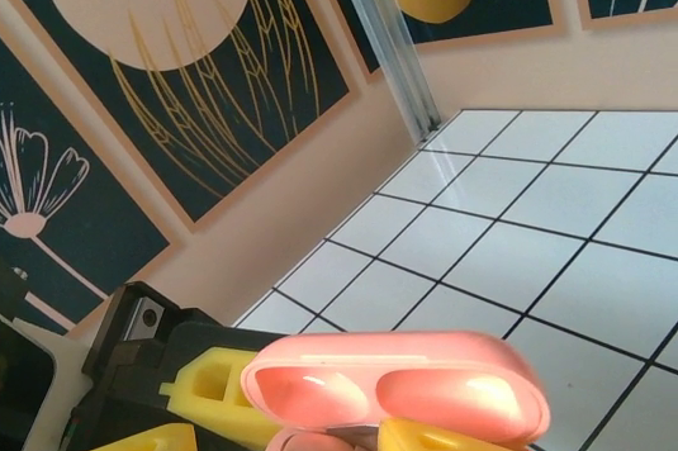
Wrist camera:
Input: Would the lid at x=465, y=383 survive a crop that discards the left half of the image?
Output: Yes.
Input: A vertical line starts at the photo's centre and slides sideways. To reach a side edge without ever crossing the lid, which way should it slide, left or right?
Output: Left.
